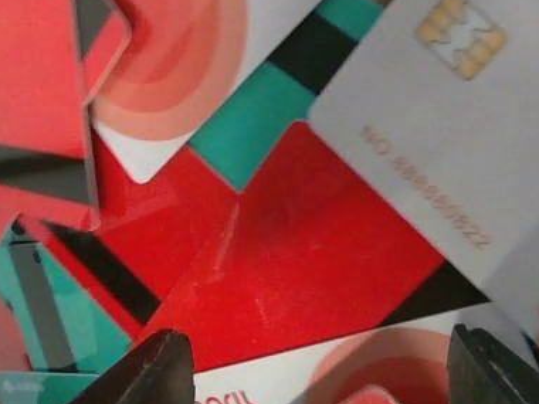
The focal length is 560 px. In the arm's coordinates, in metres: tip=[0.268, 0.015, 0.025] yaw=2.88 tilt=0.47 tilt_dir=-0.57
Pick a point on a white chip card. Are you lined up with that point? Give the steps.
White chip card: pixel (528, 149)
Spot straight below the gripper: (344, 332)
Gap right in the image ≈ 0.028 m
Gap up in the image ≈ 0.039 m
Image right, in the arm's axes = (cos(yaw), sin(yaw)) = (cos(2.88), sin(2.88)) = (-0.966, 0.259)
Image up, in the arm's axes = (-sin(yaw), cos(yaw)) = (-0.259, -0.966)
Move = gap right × image right + gap up × image up = 0.028 × (-0.966, 0.259) + 0.039 × (-0.259, -0.966) = (-0.037, -0.030) m
New position = tip + move = (0.268, 0.015) + (-0.037, -0.030) = (0.231, -0.015) m
Length of the move = √((-0.037)² + (-0.030)²) = 0.048 m
Lined up (within 0.02 m)? 0.048 ≥ 0.02, so no
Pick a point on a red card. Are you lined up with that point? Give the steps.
Red card: pixel (315, 248)
Spot straight below the gripper: (344, 332)
Gap right in the image ≈ -0.006 m
Gap up in the image ≈ 0.016 m
Image right, in the arm's axes = (cos(yaw), sin(yaw)) = (cos(2.88), sin(2.88)) = (-0.966, 0.259)
Image up, in the arm's axes = (-sin(yaw), cos(yaw)) = (-0.259, -0.966)
Move = gap right × image right + gap up × image up = -0.006 × (-0.966, 0.259) + 0.016 × (-0.259, -0.966) = (0.002, -0.017) m
New position = tip + move = (0.268, 0.015) + (0.002, -0.017) = (0.270, -0.002) m
Length of the move = √(0.002² + (-0.017)²) = 0.017 m
Lined up (within 0.02 m)? 0.017 < 0.02, so yes
